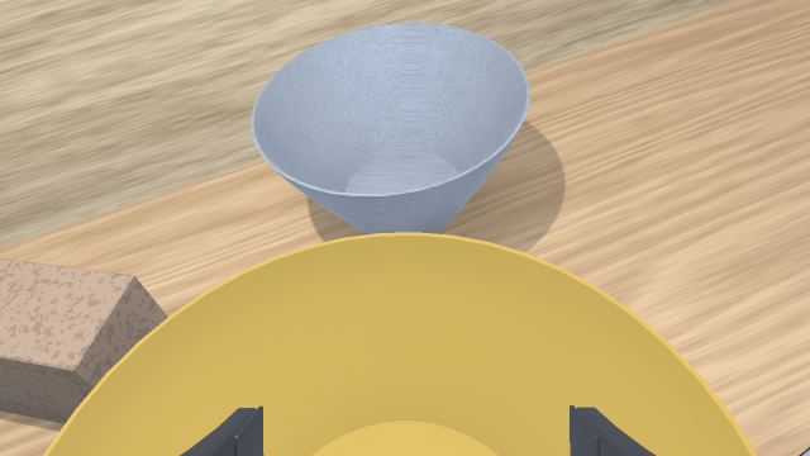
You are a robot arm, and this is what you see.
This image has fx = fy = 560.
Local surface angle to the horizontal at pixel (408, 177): 0 deg
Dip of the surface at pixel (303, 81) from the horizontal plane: 67 deg
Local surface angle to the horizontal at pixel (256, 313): 59 deg
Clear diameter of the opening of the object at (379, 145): 0.142 metres
